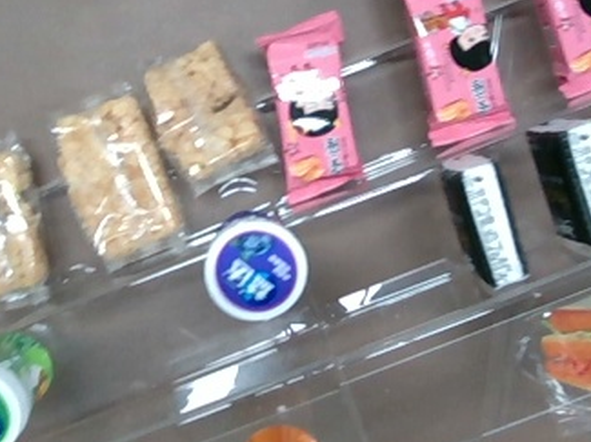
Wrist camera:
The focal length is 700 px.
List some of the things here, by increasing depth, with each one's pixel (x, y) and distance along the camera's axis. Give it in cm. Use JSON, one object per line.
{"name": "small bottle with white cap", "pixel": [255, 270], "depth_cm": 37.8}
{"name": "pink snack packet", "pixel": [304, 62], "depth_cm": 47.0}
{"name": "oat snack bar", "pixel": [206, 124], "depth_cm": 48.8}
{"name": "oat snack bar", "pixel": [119, 191], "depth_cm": 49.5}

